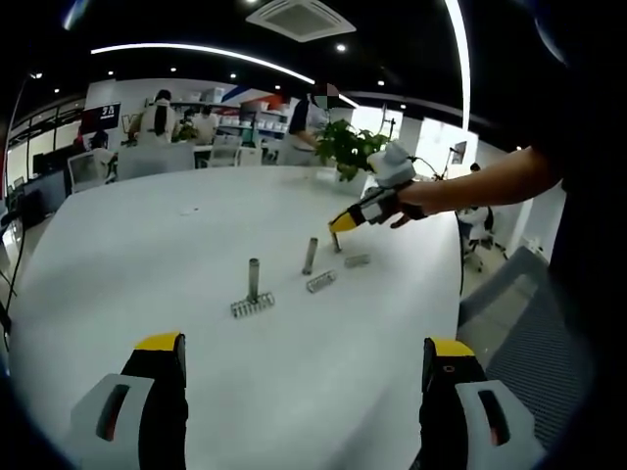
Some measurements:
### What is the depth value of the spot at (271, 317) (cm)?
~22.3 centimeters

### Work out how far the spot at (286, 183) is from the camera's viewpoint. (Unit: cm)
~86.7 centimeters

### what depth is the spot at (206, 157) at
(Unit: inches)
~103.9 inches

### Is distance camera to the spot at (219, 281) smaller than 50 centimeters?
yes

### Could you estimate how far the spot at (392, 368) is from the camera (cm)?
~17.8 centimeters

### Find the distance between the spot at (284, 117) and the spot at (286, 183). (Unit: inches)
~185.4 inches

